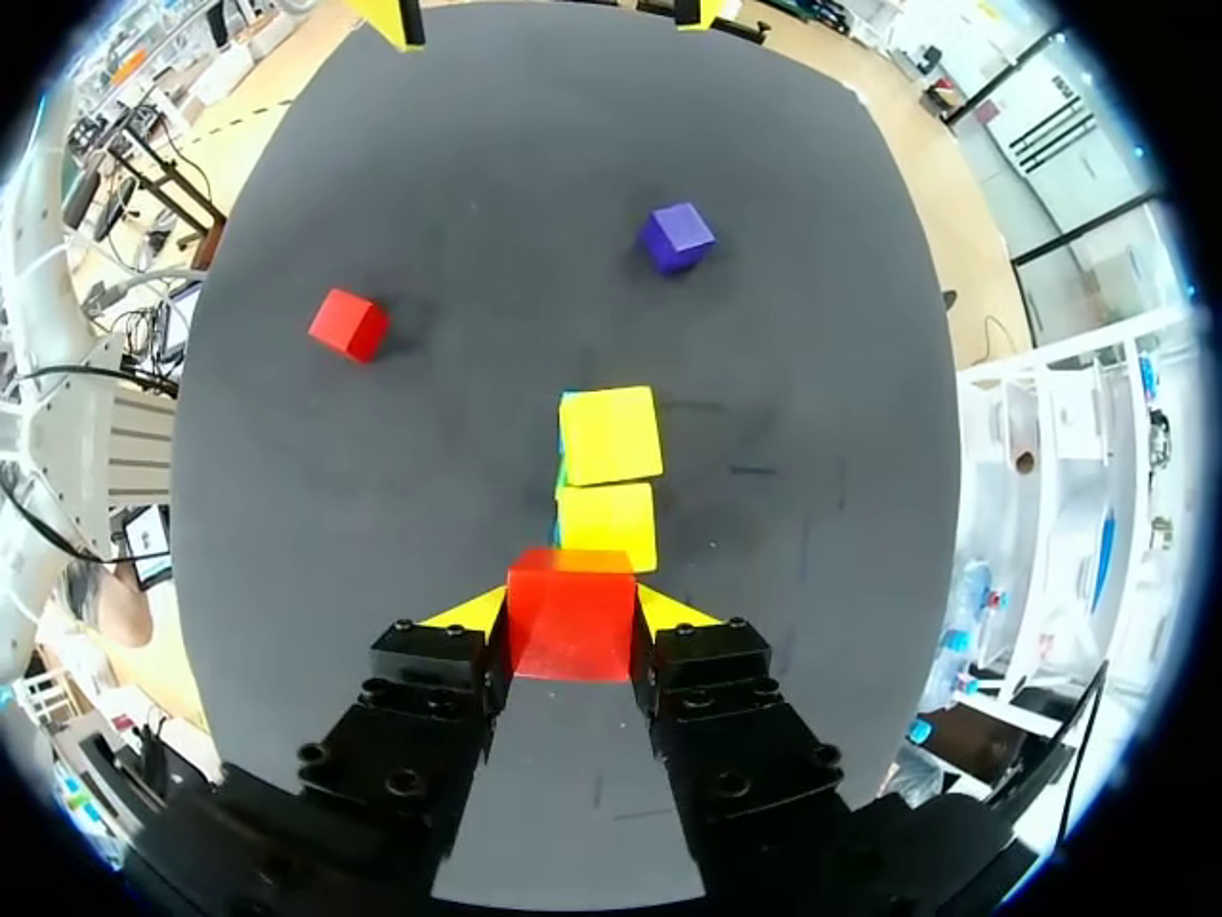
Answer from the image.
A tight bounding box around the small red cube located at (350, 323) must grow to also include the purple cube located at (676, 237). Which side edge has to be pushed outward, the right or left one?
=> right
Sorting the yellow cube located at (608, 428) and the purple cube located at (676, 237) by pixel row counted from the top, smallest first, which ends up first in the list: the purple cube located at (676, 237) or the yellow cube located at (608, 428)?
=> the purple cube
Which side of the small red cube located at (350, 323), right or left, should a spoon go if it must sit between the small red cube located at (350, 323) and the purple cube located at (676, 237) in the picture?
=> right
